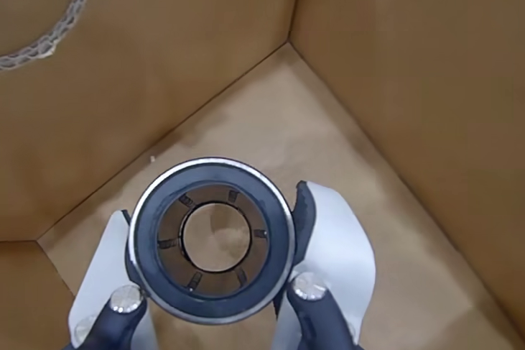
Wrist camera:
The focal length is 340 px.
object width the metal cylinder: 4.7 centimetres
